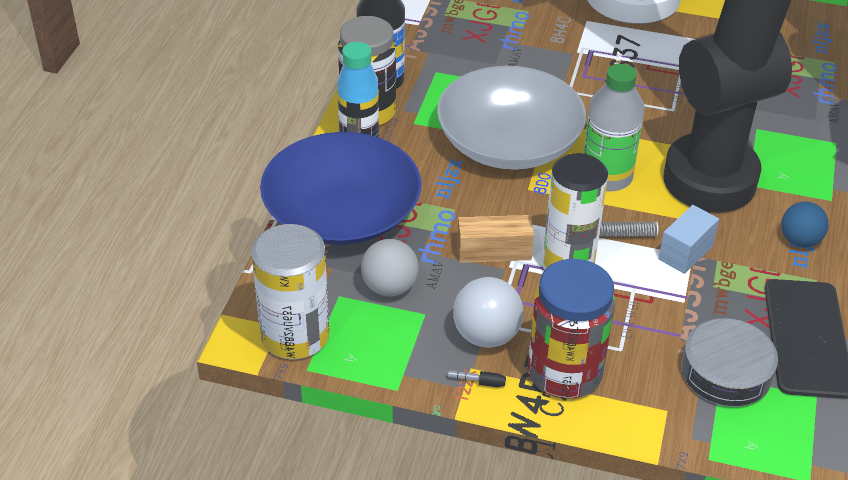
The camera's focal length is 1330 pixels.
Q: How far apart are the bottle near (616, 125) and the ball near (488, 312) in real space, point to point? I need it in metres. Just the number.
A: 0.27
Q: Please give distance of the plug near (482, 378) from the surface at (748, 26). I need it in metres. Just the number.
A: 0.42
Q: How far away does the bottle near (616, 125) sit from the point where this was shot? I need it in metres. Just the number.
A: 1.37
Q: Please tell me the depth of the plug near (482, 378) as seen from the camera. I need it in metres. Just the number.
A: 1.24
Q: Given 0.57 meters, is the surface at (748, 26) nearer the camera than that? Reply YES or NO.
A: NO
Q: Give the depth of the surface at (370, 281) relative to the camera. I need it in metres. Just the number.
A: 1.29
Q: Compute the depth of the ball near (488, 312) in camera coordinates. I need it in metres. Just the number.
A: 1.23
